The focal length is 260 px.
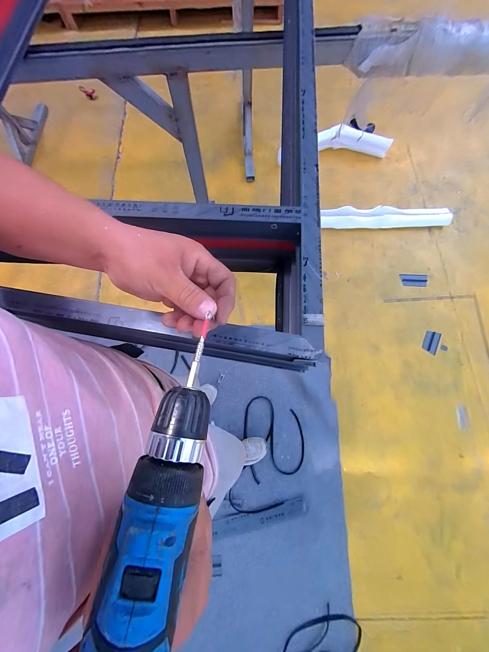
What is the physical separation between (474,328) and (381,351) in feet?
1.643

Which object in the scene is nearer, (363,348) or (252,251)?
(252,251)

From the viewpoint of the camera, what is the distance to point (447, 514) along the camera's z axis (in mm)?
1105

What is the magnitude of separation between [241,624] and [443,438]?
4.023 feet

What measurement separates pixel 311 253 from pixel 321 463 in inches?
45.73

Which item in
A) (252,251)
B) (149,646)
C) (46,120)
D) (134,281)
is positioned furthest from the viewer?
(46,120)

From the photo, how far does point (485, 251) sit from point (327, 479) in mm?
1510

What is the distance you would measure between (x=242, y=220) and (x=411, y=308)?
1.408 m

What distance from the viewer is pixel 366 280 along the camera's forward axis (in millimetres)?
1465

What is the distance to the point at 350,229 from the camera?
1566 millimetres

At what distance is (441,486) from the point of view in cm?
115.5

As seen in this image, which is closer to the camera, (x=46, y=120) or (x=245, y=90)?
(x=245, y=90)

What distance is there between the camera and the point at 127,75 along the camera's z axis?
68.7cm

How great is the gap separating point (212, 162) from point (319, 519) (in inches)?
88.80

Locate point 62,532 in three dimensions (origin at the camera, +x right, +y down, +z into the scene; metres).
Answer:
(-0.144, 0.163, 0.203)

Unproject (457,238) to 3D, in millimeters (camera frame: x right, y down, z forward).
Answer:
(1265, -520, 1521)

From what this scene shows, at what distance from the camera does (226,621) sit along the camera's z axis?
112.1 centimetres

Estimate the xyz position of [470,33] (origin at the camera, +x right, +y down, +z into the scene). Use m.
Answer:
(0.556, -0.719, 0.632)

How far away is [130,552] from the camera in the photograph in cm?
14.0

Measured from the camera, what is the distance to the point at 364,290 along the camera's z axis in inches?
57.28

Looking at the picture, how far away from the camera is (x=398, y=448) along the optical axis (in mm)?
1141

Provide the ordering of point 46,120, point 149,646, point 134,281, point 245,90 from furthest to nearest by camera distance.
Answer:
point 46,120 → point 245,90 → point 134,281 → point 149,646

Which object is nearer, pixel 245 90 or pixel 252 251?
pixel 252 251
